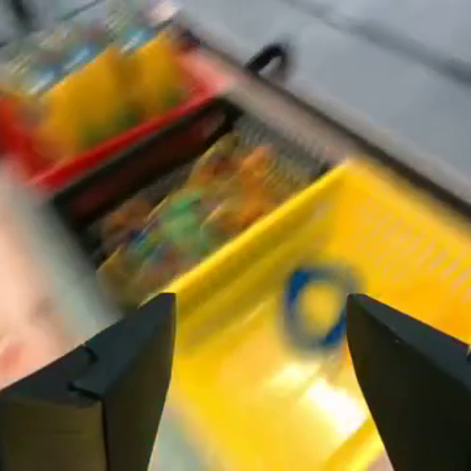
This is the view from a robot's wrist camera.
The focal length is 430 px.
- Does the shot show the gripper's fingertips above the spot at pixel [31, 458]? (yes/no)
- yes
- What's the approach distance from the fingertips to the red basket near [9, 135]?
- 220 mm
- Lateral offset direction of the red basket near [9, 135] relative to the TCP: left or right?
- left
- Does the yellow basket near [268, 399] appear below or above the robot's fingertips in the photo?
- below
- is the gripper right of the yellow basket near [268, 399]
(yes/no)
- no
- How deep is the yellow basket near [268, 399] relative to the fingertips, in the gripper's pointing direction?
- 87 mm
